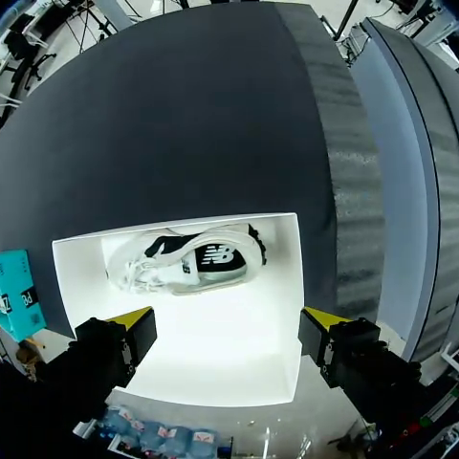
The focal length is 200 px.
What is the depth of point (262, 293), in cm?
36.1
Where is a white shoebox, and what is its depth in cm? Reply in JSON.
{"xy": [225, 349], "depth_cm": 37.9}
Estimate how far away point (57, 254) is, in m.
0.254
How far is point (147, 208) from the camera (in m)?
0.368
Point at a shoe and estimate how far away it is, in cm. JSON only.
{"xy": [165, 260], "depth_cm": 29.0}
